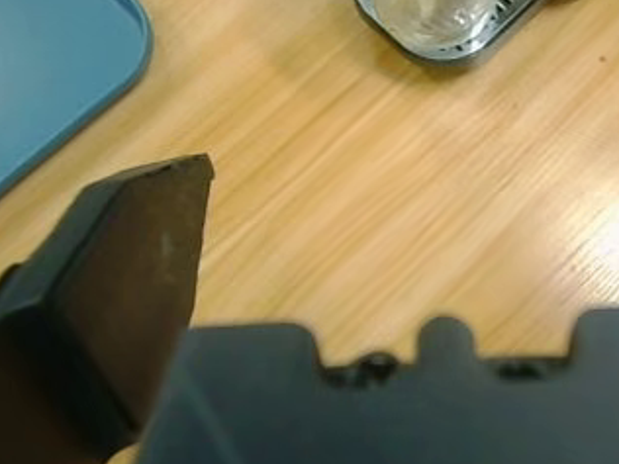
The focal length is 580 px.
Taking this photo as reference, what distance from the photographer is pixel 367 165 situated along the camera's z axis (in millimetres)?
297

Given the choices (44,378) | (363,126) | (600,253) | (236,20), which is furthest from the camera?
(236,20)

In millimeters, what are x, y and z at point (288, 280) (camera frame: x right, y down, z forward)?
(-9, 24, 293)

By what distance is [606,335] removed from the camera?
0.052 m

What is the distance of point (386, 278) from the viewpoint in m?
0.284

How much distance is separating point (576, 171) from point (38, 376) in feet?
0.848

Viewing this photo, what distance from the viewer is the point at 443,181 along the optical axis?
0.288 m

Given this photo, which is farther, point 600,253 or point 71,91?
point 71,91

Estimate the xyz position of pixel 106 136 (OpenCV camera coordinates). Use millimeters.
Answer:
(-102, -50, 325)

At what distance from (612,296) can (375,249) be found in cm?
11.8

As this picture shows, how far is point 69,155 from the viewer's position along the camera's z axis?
32.6 centimetres

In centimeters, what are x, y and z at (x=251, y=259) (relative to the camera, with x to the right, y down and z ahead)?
(-2.7, 1.3, 29.8)

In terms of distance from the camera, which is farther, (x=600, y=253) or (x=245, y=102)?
(x=245, y=102)

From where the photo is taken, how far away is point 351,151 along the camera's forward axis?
30.0 centimetres

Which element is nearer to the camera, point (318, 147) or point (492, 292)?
point (492, 292)

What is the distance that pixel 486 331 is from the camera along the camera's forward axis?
10.64 inches

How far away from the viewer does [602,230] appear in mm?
267

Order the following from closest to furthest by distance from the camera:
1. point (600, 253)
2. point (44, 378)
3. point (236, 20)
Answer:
point (44, 378) < point (600, 253) < point (236, 20)

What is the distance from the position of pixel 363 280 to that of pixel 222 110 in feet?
0.382

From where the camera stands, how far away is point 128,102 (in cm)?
32.6

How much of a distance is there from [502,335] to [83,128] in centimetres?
23.7

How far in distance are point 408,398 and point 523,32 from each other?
0.292 meters

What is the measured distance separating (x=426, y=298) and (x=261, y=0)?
0.185 m
